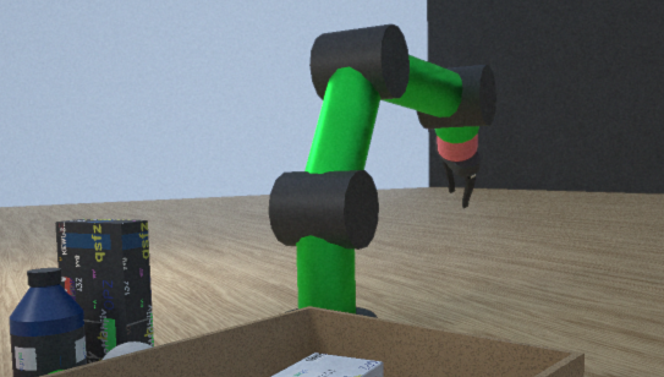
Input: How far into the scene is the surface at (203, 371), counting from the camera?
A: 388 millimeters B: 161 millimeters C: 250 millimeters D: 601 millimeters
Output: D
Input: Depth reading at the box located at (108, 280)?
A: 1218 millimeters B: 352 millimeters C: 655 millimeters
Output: C
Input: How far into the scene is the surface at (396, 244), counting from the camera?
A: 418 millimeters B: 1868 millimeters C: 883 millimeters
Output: B
